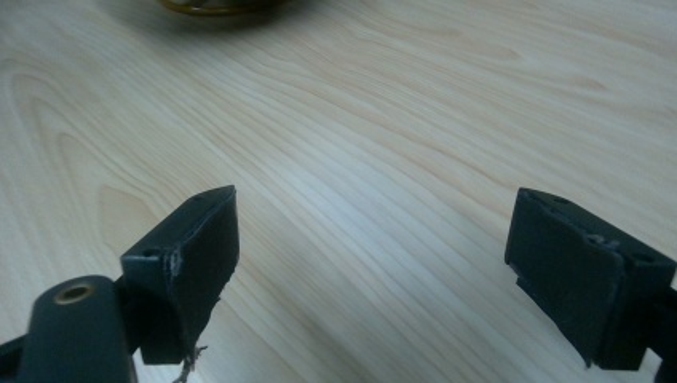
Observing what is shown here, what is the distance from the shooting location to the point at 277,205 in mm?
157

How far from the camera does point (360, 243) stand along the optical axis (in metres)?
0.14

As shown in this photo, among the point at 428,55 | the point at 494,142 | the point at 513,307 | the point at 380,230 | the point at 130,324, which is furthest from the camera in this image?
the point at 428,55

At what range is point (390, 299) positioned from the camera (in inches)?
5.04

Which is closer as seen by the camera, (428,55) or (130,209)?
(130,209)

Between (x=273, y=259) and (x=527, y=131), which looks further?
(x=527, y=131)

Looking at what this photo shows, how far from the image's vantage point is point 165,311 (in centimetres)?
6.6

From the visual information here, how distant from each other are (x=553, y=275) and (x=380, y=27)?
21.5cm

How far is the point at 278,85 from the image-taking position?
0.693ft

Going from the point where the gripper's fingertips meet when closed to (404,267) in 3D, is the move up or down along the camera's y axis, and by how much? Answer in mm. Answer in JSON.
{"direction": "down", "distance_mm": 23}

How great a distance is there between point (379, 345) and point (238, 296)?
0.181 feet

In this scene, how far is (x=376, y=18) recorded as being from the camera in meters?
0.25

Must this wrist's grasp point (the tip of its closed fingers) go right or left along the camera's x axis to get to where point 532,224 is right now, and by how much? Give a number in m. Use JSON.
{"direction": "right", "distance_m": 0.039}

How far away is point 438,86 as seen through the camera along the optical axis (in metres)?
0.20

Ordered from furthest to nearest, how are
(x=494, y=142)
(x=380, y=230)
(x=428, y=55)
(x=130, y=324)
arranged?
1. (x=428, y=55)
2. (x=494, y=142)
3. (x=380, y=230)
4. (x=130, y=324)

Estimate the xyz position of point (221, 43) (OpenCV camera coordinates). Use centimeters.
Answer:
(-8.3, -10.4, 24.4)

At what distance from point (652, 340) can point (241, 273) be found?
0.398ft

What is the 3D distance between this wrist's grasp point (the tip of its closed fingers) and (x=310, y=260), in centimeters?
4.0

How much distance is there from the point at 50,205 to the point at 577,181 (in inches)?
9.68

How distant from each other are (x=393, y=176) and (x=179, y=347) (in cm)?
11.7

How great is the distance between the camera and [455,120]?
18.3 centimetres

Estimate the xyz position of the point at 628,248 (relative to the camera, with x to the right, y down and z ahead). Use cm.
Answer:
(5.4, 1.1, 6.4)

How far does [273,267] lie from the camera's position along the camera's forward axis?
0.14 m

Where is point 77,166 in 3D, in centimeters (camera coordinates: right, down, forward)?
(-13.6, -1.3, 18.0)

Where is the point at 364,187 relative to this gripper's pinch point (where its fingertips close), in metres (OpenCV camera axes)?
(0.004, -0.008, 0.047)

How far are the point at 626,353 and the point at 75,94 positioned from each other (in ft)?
0.93

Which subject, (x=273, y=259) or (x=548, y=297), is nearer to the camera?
(x=548, y=297)
